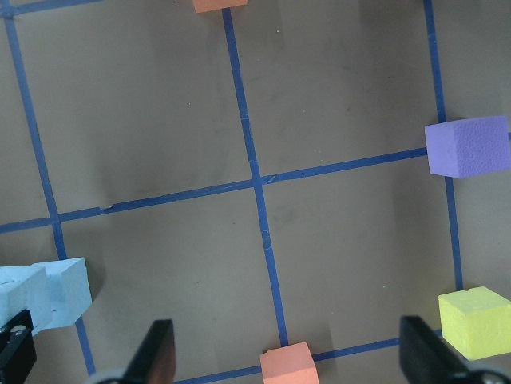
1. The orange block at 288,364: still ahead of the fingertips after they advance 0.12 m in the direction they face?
yes
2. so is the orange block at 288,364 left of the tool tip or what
no
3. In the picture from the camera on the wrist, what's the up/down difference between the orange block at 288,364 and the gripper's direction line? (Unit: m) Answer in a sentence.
In the gripper's frame, the orange block at 288,364's up/down displacement from the approach line is 0.168 m down.
